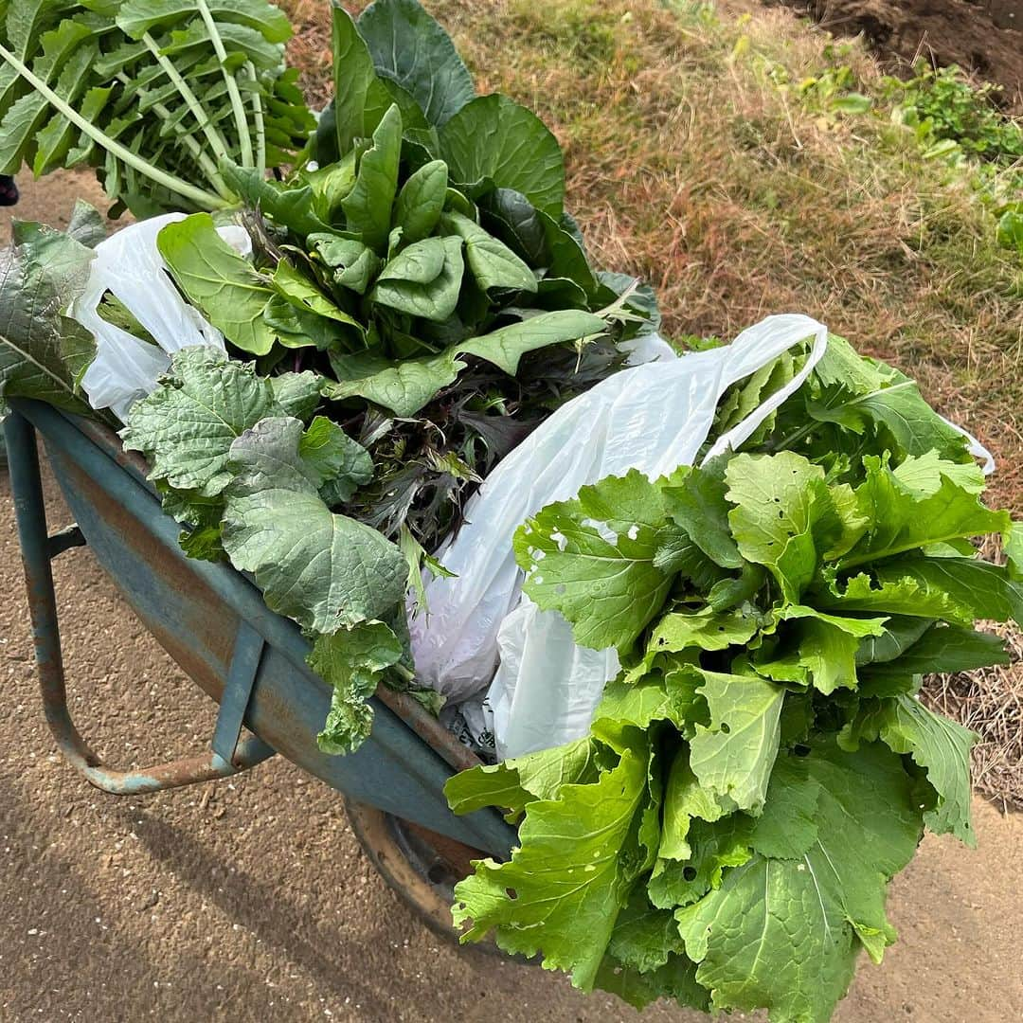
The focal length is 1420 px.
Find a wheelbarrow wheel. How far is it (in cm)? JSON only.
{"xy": [413, 862], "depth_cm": 159.4}
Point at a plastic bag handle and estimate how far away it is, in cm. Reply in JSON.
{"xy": [779, 395], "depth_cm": 117.8}
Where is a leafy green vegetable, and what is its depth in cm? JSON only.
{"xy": [564, 874], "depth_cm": 101.5}
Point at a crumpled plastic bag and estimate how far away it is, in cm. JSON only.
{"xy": [550, 474], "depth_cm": 120.9}
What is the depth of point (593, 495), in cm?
110.0
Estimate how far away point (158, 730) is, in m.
1.77
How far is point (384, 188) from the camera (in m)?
1.22
